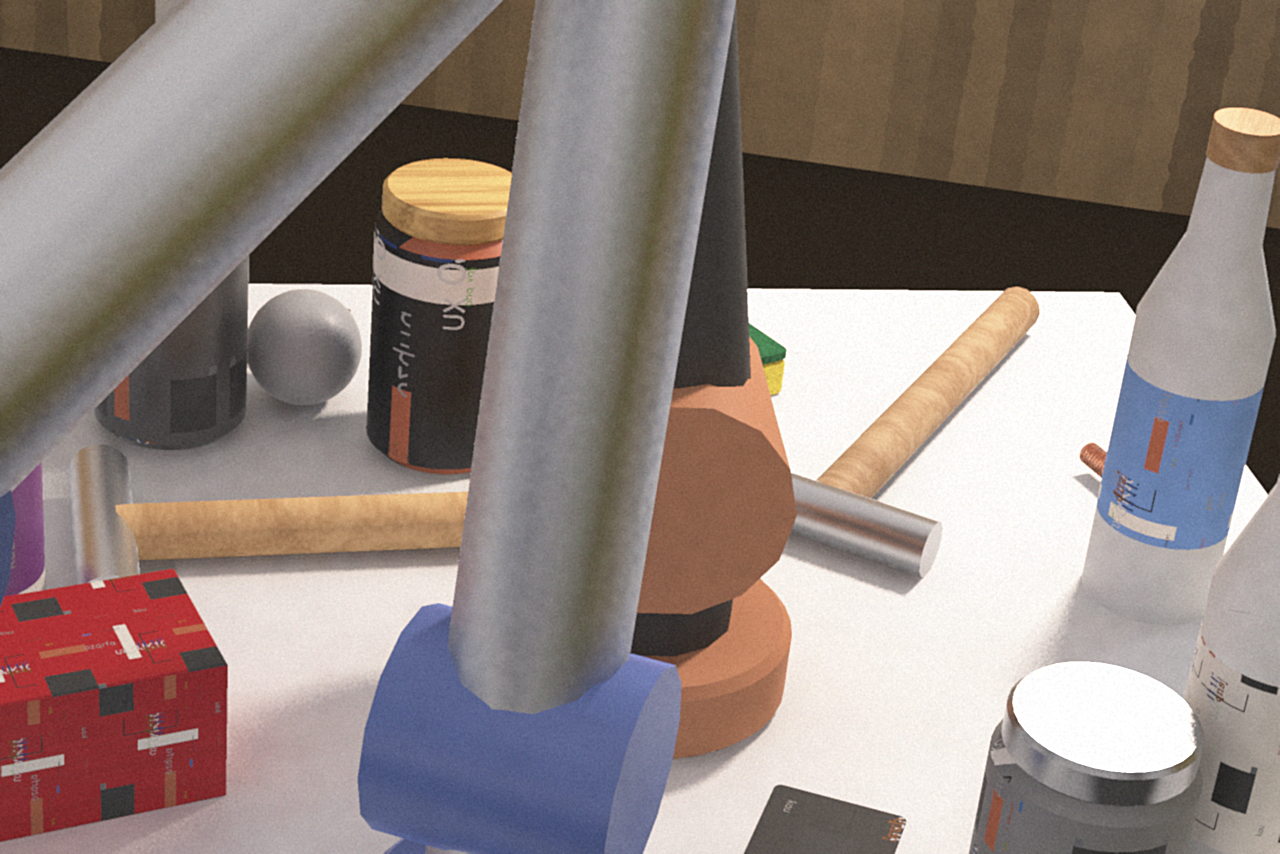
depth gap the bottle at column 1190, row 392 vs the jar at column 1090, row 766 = 0.216 metres
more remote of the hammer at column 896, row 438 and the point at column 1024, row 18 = the point at column 1024, row 18
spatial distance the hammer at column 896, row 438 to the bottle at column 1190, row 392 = 0.179 metres
